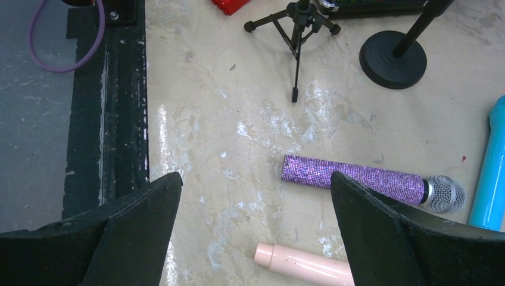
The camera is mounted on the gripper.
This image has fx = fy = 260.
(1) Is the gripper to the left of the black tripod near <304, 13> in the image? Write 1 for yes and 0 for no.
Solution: 1
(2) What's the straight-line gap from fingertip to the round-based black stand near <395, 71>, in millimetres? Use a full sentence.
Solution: The round-based black stand near <395, 71> lies roughly 379 mm from the fingertips.
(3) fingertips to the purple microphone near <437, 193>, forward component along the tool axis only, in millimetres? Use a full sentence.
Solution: Counting only the direction the gripper points, the purple microphone near <437, 193> is ahead of the jaw tips by 96 mm.
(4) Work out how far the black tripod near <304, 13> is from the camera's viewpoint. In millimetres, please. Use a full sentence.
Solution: The black tripod near <304, 13> is at a depth of 343 mm.
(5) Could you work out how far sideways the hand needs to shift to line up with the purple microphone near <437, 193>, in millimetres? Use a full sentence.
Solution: To be in line with the purple microphone near <437, 193>, the fingertips should slide 230 mm right.
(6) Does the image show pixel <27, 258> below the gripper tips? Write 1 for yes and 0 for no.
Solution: 1.
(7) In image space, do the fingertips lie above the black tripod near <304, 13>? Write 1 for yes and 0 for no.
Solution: 0.
